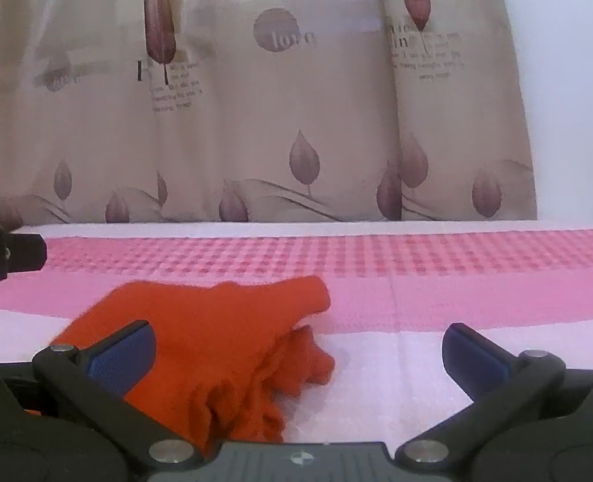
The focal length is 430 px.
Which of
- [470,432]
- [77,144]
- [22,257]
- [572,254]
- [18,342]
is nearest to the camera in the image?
[470,432]

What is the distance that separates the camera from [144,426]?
0.209ft

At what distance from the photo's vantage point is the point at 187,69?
2.248 ft

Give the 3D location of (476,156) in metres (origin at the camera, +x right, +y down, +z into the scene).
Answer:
(0.298, -0.139, 0.668)

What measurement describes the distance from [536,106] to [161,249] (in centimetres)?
66.3

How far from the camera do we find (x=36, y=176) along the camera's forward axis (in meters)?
0.80

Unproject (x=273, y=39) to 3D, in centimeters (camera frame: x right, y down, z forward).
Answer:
(-3.8, -33.2, 66.2)

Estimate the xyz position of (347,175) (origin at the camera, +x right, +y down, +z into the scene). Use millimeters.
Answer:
(85, -110, 723)

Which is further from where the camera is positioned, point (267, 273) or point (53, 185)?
point (53, 185)

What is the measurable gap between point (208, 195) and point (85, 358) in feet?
2.27

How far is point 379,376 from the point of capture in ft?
1.05

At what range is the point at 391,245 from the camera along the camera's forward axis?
2.000ft

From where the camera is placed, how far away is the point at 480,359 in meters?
0.10

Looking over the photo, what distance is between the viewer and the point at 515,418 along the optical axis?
6.5 centimetres

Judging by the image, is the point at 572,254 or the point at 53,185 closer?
the point at 572,254

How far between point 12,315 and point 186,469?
0.49 metres

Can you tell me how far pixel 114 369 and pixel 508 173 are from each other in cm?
71.9

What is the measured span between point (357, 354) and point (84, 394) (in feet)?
1.00

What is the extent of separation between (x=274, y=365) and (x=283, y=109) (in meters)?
0.53

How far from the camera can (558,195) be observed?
0.67m

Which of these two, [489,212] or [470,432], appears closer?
[470,432]

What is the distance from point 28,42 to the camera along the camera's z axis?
68.7 cm

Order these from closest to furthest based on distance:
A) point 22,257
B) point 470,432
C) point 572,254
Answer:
point 470,432, point 22,257, point 572,254
